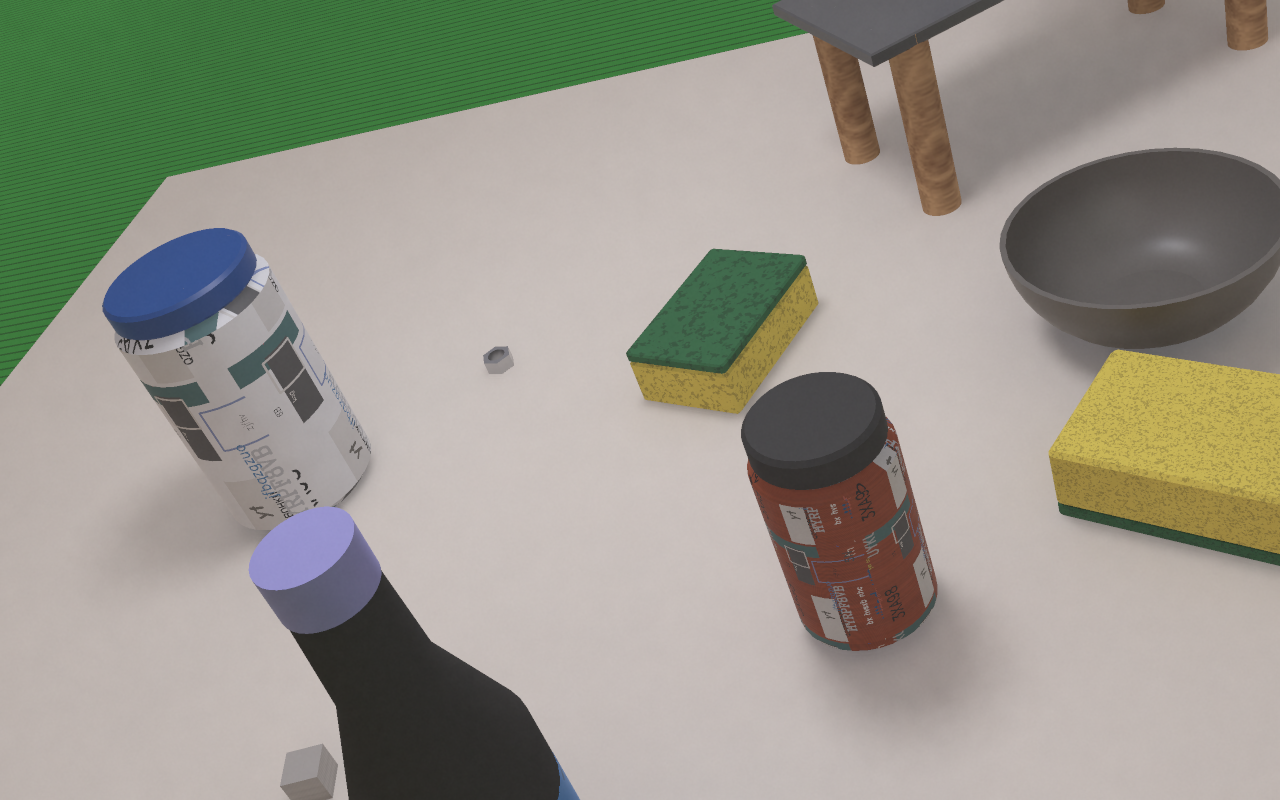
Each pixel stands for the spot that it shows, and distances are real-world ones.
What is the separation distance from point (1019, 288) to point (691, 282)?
19.0 centimetres

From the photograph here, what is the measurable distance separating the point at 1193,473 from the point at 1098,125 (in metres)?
0.347

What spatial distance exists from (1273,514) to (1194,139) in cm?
33.0

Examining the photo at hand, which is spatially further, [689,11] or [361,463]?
[689,11]

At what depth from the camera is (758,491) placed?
53.8 centimetres

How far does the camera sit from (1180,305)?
60.8 cm

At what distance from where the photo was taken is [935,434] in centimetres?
66.6

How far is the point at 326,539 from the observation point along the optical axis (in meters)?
0.363

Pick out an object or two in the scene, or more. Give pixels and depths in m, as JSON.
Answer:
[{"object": "bowl", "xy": [1146, 245], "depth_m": 0.711}, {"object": "jar", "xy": [840, 510], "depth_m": 0.522}]

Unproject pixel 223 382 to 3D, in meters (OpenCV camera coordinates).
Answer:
(-0.213, -0.009, 0.707)

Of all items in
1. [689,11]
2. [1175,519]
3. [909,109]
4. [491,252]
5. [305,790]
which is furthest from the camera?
[689,11]

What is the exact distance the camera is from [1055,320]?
65.0 centimetres

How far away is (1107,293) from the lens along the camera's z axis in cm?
70.0

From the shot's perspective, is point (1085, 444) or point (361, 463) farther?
point (361, 463)

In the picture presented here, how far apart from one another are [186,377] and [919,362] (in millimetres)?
374

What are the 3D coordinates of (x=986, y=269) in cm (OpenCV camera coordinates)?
(18.9, -7.1, 75.4)

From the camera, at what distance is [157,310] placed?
2.244ft

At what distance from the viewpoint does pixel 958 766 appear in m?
0.521
